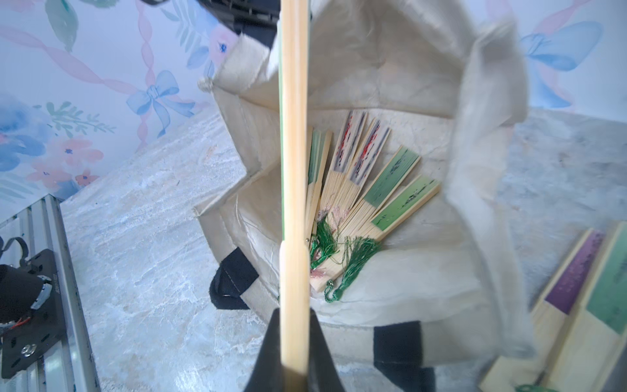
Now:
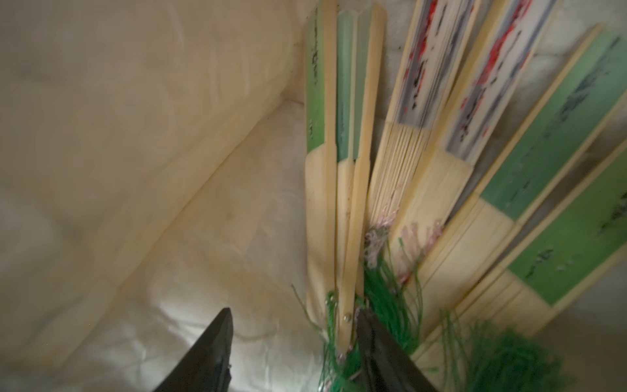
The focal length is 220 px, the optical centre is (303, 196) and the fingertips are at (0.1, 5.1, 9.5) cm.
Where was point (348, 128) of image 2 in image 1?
[314, 171]
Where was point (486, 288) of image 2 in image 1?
[366, 226]
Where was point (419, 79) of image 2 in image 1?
[341, 155]
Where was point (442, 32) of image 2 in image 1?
[349, 141]
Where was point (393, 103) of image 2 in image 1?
[331, 163]
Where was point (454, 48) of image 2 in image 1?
[353, 146]
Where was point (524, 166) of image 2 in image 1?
[379, 188]
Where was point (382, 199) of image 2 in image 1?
[326, 198]
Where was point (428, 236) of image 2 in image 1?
[344, 213]
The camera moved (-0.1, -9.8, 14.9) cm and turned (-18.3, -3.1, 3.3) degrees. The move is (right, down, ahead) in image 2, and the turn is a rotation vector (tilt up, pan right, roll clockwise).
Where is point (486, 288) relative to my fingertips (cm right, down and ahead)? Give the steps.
In image 1: (366, 226)
Lens distortion: small
With the camera's turn undone = (366, 226) rotated by (18.3, 3.1, -3.3) degrees = (380, 151)
Parallax in y = 151 - 288 = -137 px
Pixels from centre = 151 - 196 = -45 px
Depth = (focal length · move down - pixels from centre · move ahead) / parallax = (220 · (-9.8) - (-45) · 14.9) / (-137) = (-2156 - (-670.5)) / (-137) = -1485.5 / (-137) = 10.8 cm
Right of the camera ≈ 9.0 cm
Down from the camera ≈ 4.3 cm
From the fingertips = (right, down, depth) - fingertips = (9.0, 4.3, 10.8) - (0.1, 5.1, 9.5) = (8.9, -0.8, 1.3) cm
Would the fingertips close on that exact spot? no
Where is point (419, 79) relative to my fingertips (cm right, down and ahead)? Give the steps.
In image 1: (341, 155)
Lens distortion: small
With the camera's turn undone = (341, 155) rotated by (18.3, 3.1, -3.3) degrees = (354, 71)
Parallax in x = 354 - 419 = -65 px
Pixels from centre = 354 - 303 = 51 px
Depth = (focal length · move right - pixels from centre · move ahead) / parallax = (220 · (-0.1) - 51 · 14.9) / (-65) = (-22 - 759.9) / (-65) = -781.9 / (-65) = 12.0 cm
Right of the camera ≈ 6.4 cm
Down from the camera ≈ -5.9 cm
From the fingertips = (right, down, depth) - fingertips = (6.4, -5.9, 12.0) - (0.1, 5.1, 9.5) = (6.3, -11.0, 2.5) cm
Would the fingertips close on that exact spot? no
